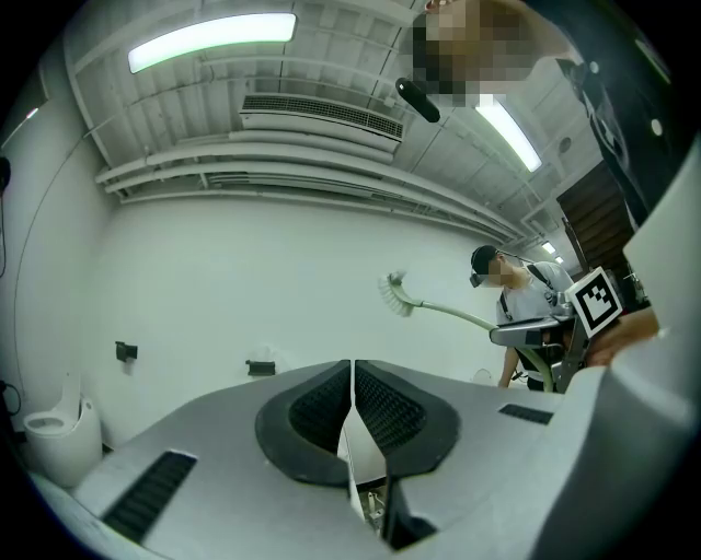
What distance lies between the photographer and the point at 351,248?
1.483m

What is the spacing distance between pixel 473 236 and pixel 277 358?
9.998ft

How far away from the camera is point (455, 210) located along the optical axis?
5.726 feet

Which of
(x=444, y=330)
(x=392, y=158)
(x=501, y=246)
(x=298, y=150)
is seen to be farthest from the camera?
(x=501, y=246)

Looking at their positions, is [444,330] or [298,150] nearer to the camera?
[298,150]

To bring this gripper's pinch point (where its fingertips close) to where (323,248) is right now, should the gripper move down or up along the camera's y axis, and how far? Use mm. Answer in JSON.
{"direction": "up", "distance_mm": 307}

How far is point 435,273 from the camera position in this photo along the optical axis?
169.1 centimetres

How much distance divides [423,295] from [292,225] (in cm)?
139.4

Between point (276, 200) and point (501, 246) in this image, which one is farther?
point (501, 246)

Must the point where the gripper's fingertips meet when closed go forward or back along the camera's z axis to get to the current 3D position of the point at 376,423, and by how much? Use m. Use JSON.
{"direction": "back", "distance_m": 0.031}

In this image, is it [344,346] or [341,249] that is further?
[341,249]

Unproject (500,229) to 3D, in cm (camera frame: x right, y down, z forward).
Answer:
(245.4, -80.6, 210.0)

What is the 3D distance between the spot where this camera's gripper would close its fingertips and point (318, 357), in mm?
1121

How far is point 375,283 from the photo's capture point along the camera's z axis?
1.425 m

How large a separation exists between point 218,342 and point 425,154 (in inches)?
97.94

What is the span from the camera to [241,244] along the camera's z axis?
3.943 feet

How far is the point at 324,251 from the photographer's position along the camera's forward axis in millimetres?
1398

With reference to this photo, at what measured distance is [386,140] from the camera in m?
1.119

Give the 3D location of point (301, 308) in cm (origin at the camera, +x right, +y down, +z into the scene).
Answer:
(-35.5, 22.7, 117.1)

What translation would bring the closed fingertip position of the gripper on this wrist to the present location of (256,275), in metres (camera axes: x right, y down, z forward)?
(-0.718, -0.076, 1.049)

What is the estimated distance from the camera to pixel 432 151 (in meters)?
1.367

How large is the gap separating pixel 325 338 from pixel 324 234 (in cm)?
89.0

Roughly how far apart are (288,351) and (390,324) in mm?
823

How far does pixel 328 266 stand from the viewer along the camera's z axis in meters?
1.355

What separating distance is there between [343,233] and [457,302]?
1447 millimetres

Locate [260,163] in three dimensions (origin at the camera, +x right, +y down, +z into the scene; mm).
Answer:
(-740, -946, 1097)

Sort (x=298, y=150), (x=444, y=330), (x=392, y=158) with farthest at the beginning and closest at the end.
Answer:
(x=444, y=330) > (x=392, y=158) > (x=298, y=150)
